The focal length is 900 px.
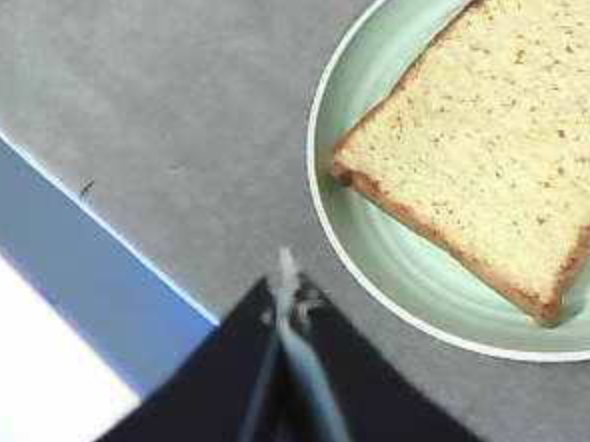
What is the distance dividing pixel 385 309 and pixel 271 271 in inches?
2.21

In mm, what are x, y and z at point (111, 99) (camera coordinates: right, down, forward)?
(-99, -66, 480)

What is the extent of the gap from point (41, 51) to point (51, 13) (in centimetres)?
2.6

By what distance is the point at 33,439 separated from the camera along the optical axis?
421 mm

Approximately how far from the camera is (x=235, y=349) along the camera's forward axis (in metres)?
0.106

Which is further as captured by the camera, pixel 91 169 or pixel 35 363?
pixel 91 169

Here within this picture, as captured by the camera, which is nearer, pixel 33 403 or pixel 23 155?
pixel 33 403

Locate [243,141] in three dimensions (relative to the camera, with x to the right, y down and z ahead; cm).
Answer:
(-2.6, -4.0, 44.6)

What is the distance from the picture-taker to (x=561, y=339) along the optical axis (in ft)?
1.172

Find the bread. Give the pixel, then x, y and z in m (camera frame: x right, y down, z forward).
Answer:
[529,129], at (0.098, -0.039, 0.378)

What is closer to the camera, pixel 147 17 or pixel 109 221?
pixel 109 221

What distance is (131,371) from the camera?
0.420 meters

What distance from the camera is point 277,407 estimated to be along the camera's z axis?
12.0cm

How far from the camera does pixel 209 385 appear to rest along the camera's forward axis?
97mm

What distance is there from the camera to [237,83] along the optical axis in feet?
1.507

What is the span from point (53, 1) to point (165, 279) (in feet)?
0.650

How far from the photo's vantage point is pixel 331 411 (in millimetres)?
93

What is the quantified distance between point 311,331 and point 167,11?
0.408m
